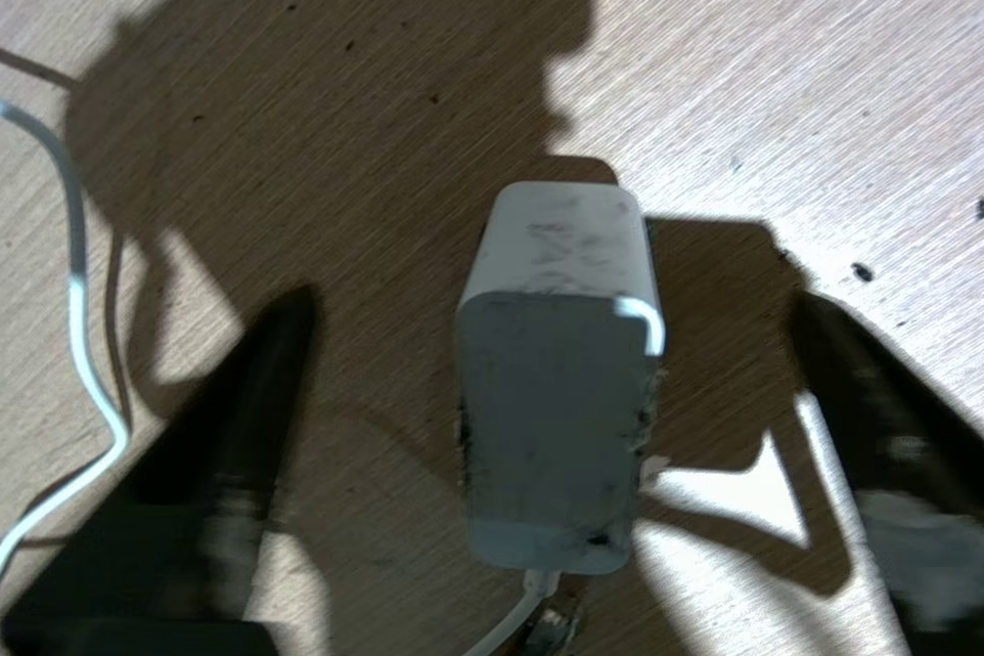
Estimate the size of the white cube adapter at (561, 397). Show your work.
Actual size ≈ 6.3 cm
Edge pixels: (561, 183), (561, 570)
Size in the image = 570 − 183 = 387 px
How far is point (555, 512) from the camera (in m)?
0.102
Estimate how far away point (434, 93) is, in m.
0.135
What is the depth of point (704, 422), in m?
0.145
